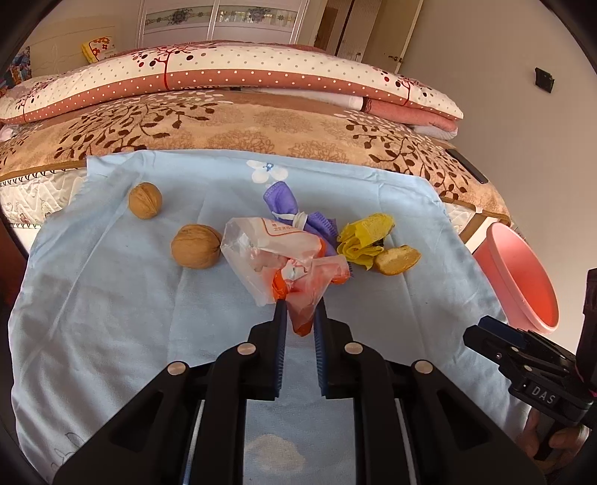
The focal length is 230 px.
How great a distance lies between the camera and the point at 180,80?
37.3 centimetres

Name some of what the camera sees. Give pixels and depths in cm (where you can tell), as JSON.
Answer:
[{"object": "light blue cloth", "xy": [112, 299], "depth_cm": 12.5}, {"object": "crumpled orange-and-clear plastic bag", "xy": [284, 261]}]

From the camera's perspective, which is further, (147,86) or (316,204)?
(147,86)

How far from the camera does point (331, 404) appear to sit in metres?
0.12

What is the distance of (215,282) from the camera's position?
0.16 m

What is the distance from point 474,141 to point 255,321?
1821mm

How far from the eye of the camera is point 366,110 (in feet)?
1.71

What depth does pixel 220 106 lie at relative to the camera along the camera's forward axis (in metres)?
0.36

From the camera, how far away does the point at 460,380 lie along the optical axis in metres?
0.14

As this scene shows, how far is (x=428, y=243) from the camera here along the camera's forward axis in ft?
0.83

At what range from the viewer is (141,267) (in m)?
0.15

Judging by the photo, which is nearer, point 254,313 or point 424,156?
point 254,313

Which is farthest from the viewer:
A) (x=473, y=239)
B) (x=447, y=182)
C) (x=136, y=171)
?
(x=473, y=239)

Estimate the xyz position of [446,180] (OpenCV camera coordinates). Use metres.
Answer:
(0.324, -0.144, 0.416)

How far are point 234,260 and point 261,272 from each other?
0.057ft

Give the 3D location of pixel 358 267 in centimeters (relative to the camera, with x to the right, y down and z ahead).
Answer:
(5.4, 1.9, 20.3)

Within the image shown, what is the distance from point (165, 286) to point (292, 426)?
0.13 meters

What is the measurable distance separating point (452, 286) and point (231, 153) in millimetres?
301
